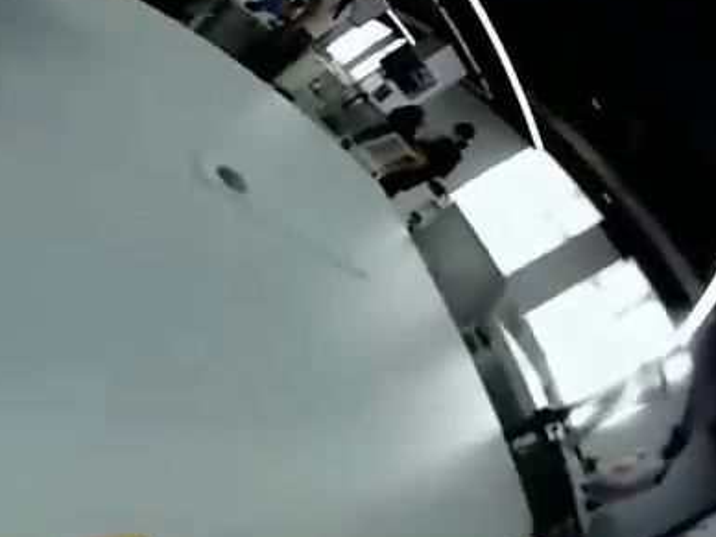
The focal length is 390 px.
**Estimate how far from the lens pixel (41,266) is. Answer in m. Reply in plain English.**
Maybe 0.15m.

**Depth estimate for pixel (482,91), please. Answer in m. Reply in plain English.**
5.84m or so.

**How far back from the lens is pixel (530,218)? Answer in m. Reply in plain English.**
4.99m or so.

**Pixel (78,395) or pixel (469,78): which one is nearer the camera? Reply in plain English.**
Pixel (78,395) is closest.

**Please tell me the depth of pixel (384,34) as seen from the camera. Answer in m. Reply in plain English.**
Roughly 5.53m.

